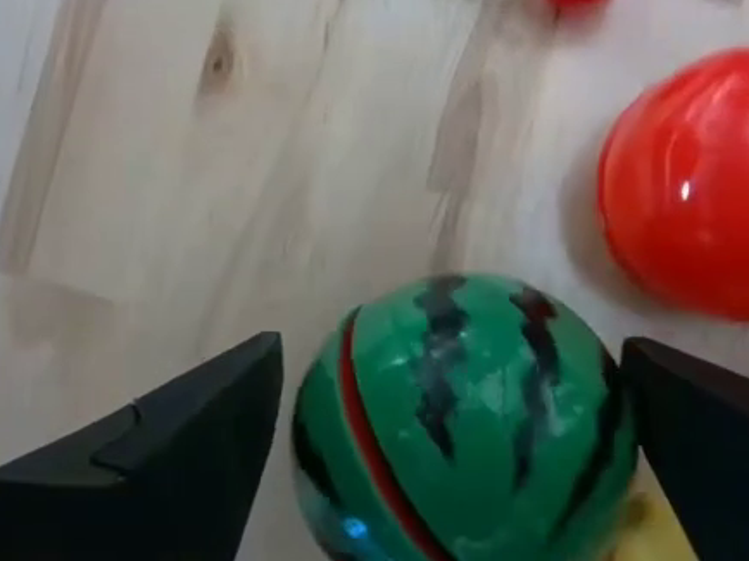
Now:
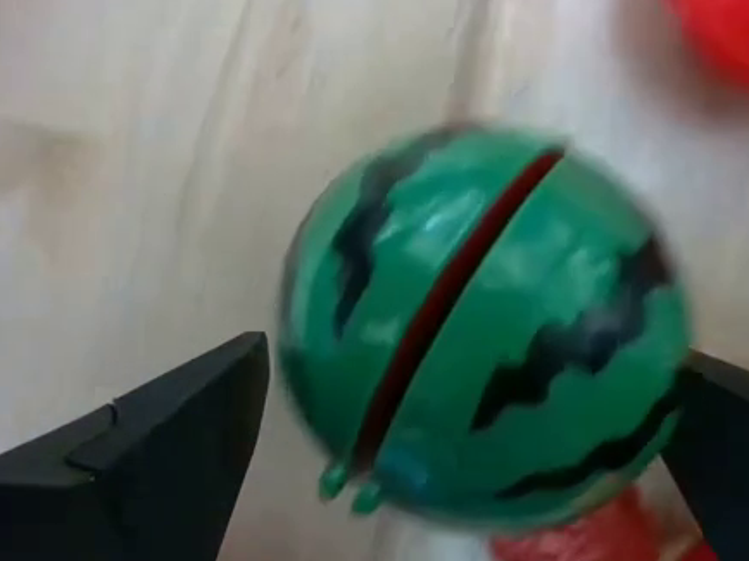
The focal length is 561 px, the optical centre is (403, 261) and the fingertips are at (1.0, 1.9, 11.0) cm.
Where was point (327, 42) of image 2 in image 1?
[325, 234]
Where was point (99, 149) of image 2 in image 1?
[121, 309]
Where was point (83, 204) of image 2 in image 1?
[103, 354]
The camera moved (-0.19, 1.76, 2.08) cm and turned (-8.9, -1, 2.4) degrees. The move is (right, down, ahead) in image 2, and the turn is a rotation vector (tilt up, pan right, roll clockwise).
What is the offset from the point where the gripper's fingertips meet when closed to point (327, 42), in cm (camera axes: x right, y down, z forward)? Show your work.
Same point in image 1: (325, 234)
Lens distortion: small
Without the rotation = (325, 234) rotated by (8.9, 1, -2.4) degrees = (331, 149)
Shift in y = 149 - 42 = 107 px
Pixels from centre = 149 - 261 = -112 px
Depth = (focal length × move down - pixels from centre × move ahead) / shift = (561 × 1.76 - (-112) × 2.08) / 107 = (987.36 - (-232.96)) / 107 = 1220.32 / 107 = 11.4 cm
Right of the camera = (x - centre x) × depth / focal length = (327 - 403) × 11.4 / 561 = -1.5 cm
Down from the camera = (y - centre y) × depth / focal length = (42 - 261) × 11.4 / 561 = -4.5 cm
Offset = (right, down, depth) - fingertips = (-1.5, -4.5, 11.4) - (1.0, 1.9, 11.0) = (-2.5, -6.4, 0.4) cm
Between the fingers? no
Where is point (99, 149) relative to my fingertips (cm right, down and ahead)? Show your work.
Same point in image 1: (121, 309)
Lens distortion: small
Without the rotation = (121, 309) rotated by (8.9, 1, -2.4) degrees = (134, 233)
Shift in y = 233 - 149 = 84 px
Pixels from centre = 233 - 261 = -28 px
Depth = (focal length × move down - pixels from centre × move ahead) / shift = (561 × 1.76 - (-28) × 2.08) / 84 = (987.36 - (-58.24)) / 84 = 1045.6 / 84 = 12.4 cm
Right of the camera = (x - centre x) × depth / focal length = (99 - 403) × 12.4 / 561 = -6.7 cm
Down from the camera = (y - centre y) × depth / focal length = (149 - 261) × 12.4 / 561 = -2.5 cm
Offset = (right, down, depth) - fingertips = (-6.7, -2.5, 12.4) - (1.0, 1.9, 11.0) = (-7.7, -4.4, 1.4) cm
Between the fingers? no
